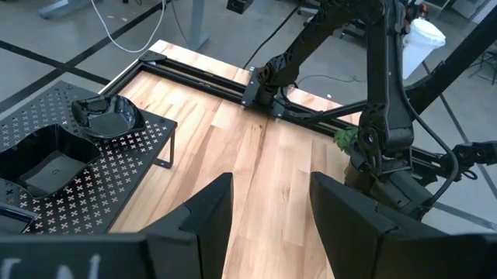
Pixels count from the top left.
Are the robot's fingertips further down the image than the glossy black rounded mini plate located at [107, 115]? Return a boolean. True.
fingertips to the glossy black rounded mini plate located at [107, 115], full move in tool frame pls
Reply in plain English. In the end effector's own frame, reaching the glossy black rounded mini plate located at [107, 115] takes a move of 23.3 cm to the left, 3.9 cm down and 28.1 cm forward.
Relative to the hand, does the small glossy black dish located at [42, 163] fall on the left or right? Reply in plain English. To grasp the small glossy black dish located at [42, 163], the jaws have to slide left.
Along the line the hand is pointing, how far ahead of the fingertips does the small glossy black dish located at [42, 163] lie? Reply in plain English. Only counting the approach direction, the small glossy black dish located at [42, 163] is forward of the fingertip plane by 20.0 cm.
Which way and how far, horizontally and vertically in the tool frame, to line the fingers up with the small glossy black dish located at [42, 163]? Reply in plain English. To line the gripper up with the small glossy black dish located at [42, 163] in its own frame, it should move 28.4 cm to the left and 8.3 cm down.
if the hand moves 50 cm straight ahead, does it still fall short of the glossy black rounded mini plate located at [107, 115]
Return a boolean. false
